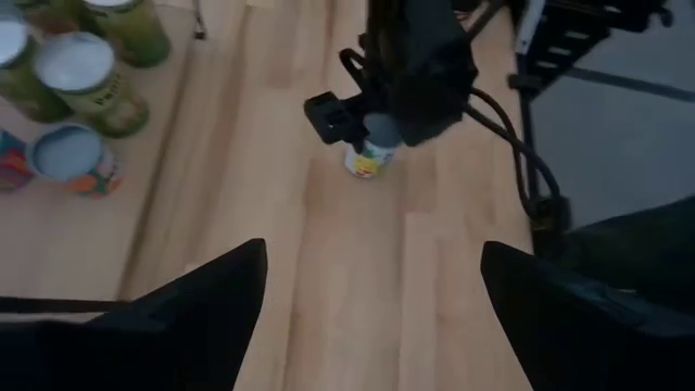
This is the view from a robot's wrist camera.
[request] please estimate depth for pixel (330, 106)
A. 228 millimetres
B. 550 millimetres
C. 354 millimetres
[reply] C
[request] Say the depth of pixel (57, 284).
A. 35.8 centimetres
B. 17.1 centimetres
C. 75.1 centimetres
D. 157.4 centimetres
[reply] A
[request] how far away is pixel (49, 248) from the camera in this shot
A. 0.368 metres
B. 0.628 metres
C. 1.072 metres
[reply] A
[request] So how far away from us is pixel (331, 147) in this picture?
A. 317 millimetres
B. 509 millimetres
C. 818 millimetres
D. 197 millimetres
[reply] B
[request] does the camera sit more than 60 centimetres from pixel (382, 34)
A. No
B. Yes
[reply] A
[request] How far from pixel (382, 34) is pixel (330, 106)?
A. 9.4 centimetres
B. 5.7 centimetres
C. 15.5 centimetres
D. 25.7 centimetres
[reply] A
